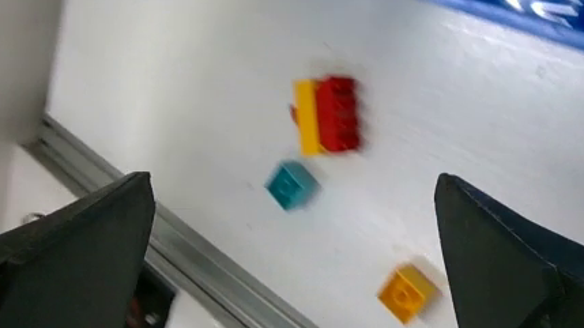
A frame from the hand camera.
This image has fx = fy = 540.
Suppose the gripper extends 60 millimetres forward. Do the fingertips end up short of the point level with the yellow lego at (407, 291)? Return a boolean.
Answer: True
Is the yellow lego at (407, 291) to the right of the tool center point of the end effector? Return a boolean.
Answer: True
